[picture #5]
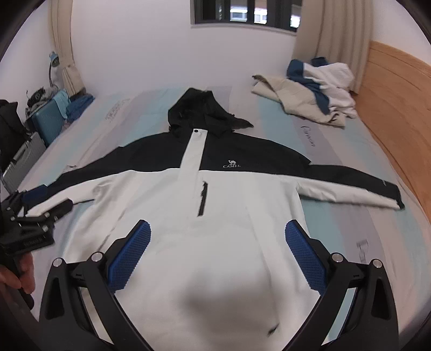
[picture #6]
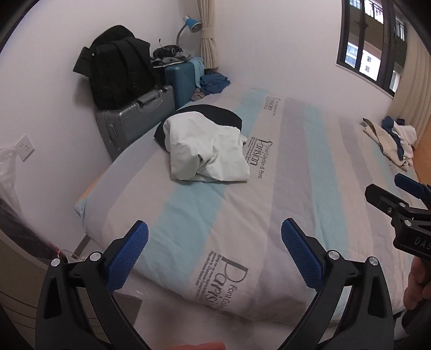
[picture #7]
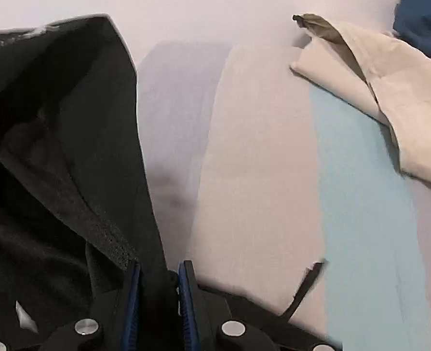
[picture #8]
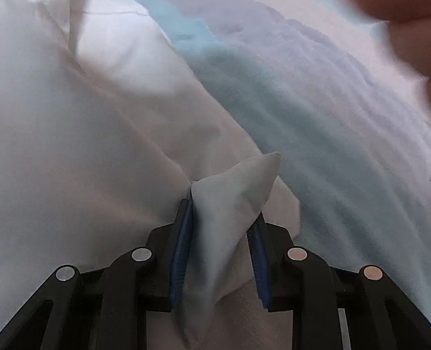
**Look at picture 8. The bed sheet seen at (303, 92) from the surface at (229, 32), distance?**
126 millimetres

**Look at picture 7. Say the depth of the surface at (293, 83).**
450 millimetres

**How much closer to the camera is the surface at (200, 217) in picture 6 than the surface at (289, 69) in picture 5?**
325 millimetres

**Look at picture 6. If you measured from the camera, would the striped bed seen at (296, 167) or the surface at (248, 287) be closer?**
the surface at (248, 287)

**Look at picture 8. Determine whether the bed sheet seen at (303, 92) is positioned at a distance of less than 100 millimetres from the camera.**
no

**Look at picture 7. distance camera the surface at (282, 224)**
305 millimetres

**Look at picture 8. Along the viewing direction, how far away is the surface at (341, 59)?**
264 millimetres

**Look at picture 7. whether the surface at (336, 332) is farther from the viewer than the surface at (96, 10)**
no

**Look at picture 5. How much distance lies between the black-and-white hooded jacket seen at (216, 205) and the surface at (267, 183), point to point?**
142 millimetres

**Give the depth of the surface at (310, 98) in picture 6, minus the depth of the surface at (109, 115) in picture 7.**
870 millimetres

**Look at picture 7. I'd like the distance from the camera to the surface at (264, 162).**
356 millimetres

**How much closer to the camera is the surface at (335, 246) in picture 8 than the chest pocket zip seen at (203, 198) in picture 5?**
244 millimetres

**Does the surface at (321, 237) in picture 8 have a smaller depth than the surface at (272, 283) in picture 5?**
yes

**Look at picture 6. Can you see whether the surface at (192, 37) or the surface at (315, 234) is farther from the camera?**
the surface at (192, 37)

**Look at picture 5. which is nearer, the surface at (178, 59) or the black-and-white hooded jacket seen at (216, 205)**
the black-and-white hooded jacket seen at (216, 205)

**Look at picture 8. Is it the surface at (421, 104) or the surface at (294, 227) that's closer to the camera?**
the surface at (294, 227)

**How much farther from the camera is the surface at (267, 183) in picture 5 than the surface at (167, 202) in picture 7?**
94 millimetres

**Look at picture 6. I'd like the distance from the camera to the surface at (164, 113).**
896 millimetres

